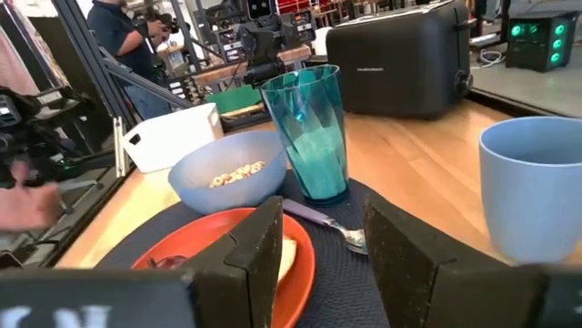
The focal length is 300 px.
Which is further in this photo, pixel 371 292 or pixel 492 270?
pixel 371 292

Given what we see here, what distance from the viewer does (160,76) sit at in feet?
6.756

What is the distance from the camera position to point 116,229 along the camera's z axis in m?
0.457

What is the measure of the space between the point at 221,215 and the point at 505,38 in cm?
426.5

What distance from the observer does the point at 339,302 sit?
9.71 inches

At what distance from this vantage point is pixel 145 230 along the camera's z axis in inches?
16.82

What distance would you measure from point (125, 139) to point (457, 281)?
69.7 centimetres

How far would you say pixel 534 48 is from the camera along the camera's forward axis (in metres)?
2.762

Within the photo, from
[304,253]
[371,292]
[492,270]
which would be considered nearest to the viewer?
[492,270]

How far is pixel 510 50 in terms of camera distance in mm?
3013

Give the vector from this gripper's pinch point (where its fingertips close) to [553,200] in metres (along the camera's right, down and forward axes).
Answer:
(0.166, 0.008, 0.086)

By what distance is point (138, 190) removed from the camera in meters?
0.570

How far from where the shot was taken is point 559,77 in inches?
99.18

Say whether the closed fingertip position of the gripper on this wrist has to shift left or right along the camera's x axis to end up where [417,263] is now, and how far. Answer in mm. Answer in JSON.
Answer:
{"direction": "right", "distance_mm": 19}

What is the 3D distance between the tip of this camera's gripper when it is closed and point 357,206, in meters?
0.255

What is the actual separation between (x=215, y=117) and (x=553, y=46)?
3.352 m

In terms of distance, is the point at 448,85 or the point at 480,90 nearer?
the point at 448,85

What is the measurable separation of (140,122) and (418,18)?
64.7cm

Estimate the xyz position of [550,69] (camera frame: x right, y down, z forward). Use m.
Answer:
(2.425, -0.852, 2.720)

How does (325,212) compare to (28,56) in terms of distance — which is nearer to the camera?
(325,212)

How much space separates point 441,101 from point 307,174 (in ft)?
0.944

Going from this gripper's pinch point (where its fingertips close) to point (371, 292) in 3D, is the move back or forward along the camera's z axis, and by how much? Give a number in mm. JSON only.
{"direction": "forward", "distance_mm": 137}

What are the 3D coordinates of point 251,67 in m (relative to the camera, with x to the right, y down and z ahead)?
(-0.089, -0.217, 0.685)

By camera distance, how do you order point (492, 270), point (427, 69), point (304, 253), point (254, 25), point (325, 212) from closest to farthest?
point (492, 270) < point (304, 253) < point (325, 212) < point (427, 69) < point (254, 25)

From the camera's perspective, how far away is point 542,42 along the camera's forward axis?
8.811 ft

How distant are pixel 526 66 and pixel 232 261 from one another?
148.72 inches

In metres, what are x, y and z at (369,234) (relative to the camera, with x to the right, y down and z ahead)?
(0.026, 0.024, 0.096)
